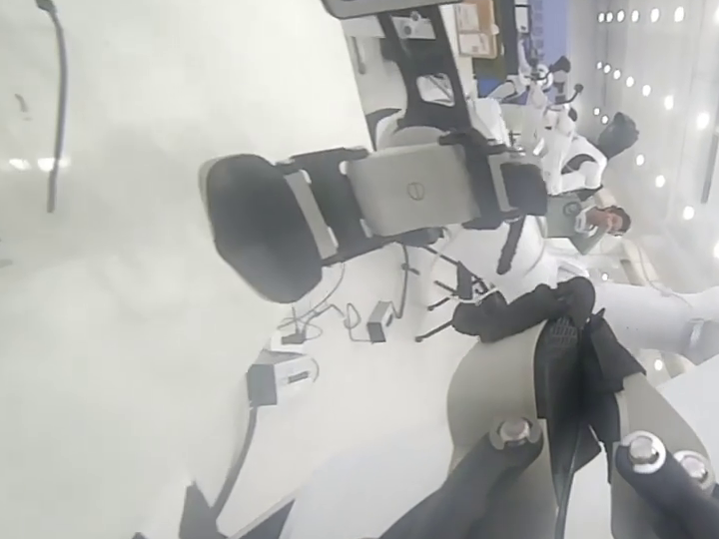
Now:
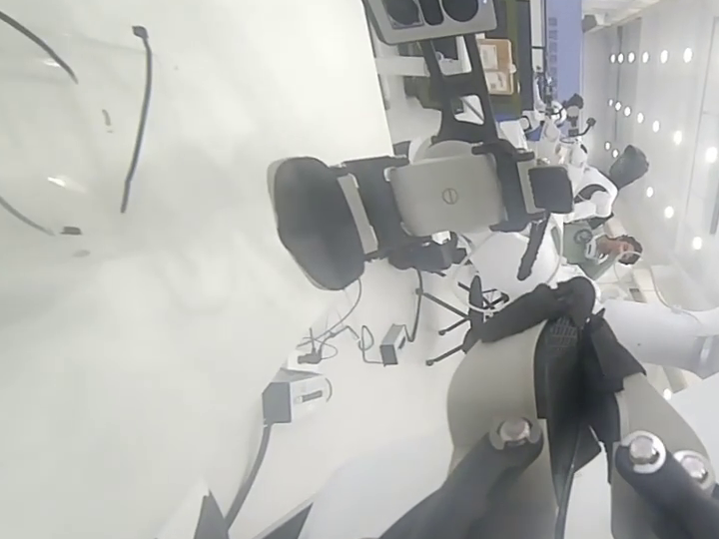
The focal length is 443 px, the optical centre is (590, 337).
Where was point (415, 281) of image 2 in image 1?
[401, 257]
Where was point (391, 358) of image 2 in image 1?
[379, 336]
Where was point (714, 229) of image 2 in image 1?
[705, 198]
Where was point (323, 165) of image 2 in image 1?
[265, 163]
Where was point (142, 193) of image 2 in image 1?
[74, 188]
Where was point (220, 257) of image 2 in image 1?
[173, 253]
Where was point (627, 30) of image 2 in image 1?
out of view
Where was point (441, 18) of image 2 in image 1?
out of view
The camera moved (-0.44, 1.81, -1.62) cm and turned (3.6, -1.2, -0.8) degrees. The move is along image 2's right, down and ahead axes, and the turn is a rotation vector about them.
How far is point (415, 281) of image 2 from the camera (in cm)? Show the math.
In image 1: (401, 257)
Lens distortion: small
Corrected for the turn = (401, 257) rotated by (-3.6, 1.2, 0.8) degrees = (415, 284)
Parallax in y = 284 - 281 = 3 px, too small to triangulate
Estimated depth: about 301.0 cm
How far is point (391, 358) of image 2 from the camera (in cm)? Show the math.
In image 1: (379, 336)
Lens distortion: small
Corrected for the turn = (379, 336) rotated by (-3.6, 1.2, 0.8) degrees = (390, 361)
Parallax in y = 361 - 358 = 3 px, too small to triangulate
Estimated depth: about 242.1 cm
